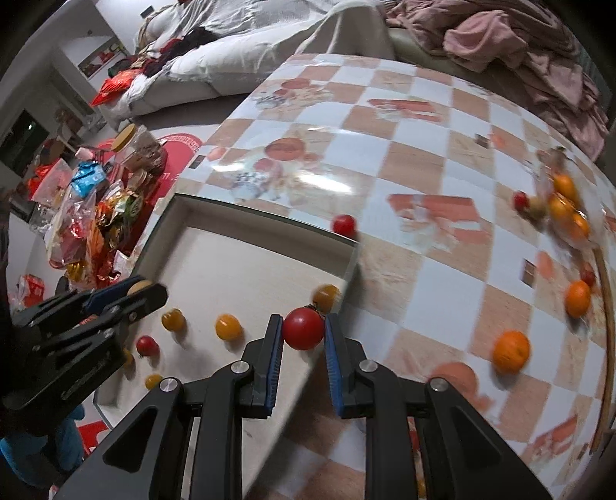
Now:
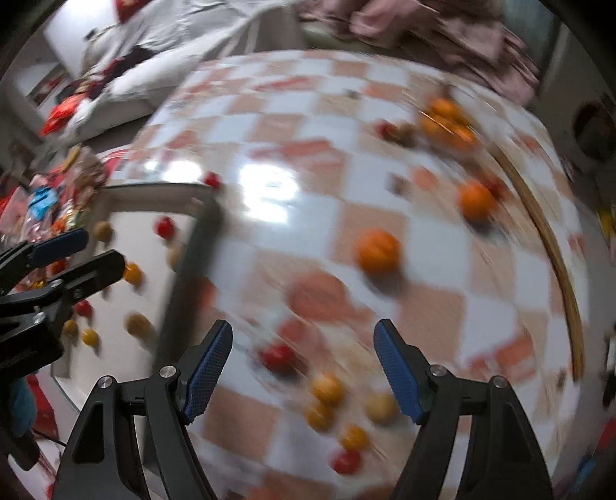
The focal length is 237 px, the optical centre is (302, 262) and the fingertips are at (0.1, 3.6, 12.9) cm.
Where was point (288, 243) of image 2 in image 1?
[434, 328]
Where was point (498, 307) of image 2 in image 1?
[566, 394]
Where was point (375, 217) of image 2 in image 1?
[508, 306]
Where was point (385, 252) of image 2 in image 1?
[521, 354]
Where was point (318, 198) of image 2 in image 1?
[463, 274]
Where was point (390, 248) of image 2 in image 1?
[524, 351]
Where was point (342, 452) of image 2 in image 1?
out of view
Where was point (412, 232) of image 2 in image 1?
[532, 325]
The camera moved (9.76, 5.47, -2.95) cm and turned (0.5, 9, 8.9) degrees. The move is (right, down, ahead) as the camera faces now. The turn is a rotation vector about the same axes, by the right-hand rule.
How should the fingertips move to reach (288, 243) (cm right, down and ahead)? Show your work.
Match in image 1: (434, 328)
Lens distortion: too large to triangulate
Depth ≈ 20.7 cm
Right of the camera = (x - centre x) * depth / focal length = (288 - 302) * 20.7 / 237 = -1.2 cm
Down from the camera = (y - centre y) * depth / focal length = (243 - 262) * 20.7 / 237 = -1.7 cm
From the fingertips = (right, down, depth) - fingertips = (-1.2, -1.7, 20.7) - (0.1, 3.6, 12.9) = (-1.3, -5.3, 7.8) cm
Between the fingers? no
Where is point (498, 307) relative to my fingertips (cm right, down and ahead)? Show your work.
Match in image 1: (566, 394)
Lens distortion: too large to triangulate
Depth ≈ 16.1 cm
Right of the camera ≈ 18.2 cm
Down from the camera ≈ 4.2 cm
From the fingertips = (right, down, depth) - fingertips = (18.2, 4.2, 16.1) - (0.1, 3.6, 12.9) = (18.1, 0.6, 3.2) cm
Between the fingers? no
